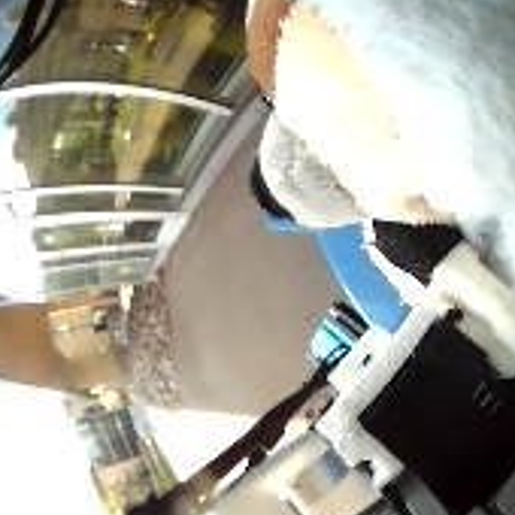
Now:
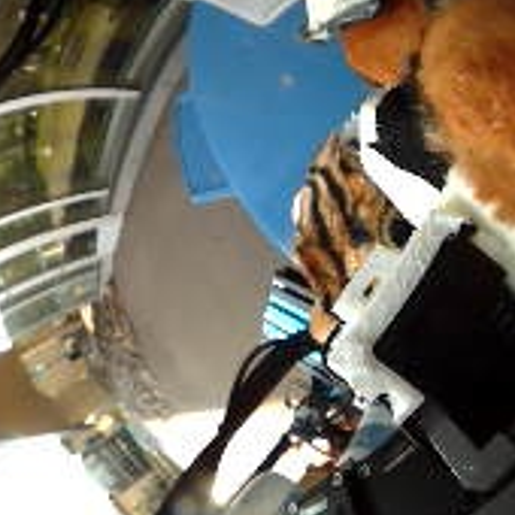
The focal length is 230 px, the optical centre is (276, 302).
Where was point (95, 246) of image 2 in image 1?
[155, 236]
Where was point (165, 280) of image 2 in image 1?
[214, 284]
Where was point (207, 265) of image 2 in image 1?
[259, 281]
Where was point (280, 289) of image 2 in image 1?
[333, 318]
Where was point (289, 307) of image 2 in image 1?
[339, 333]
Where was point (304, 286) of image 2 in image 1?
[353, 321]
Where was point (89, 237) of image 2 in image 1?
[151, 226]
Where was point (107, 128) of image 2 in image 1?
[194, 134]
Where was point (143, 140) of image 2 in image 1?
[226, 155]
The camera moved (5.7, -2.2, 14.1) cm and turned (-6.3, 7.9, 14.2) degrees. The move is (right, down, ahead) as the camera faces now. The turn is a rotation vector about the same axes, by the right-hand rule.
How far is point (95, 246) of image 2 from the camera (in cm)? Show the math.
In image 1: (155, 236)
Lens distortion: too large to triangulate
Estimated depth ~ 248.3 cm
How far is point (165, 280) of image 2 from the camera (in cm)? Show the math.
In image 1: (214, 284)
Lens distortion: too large to triangulate
Estimated depth ~ 215.2 cm
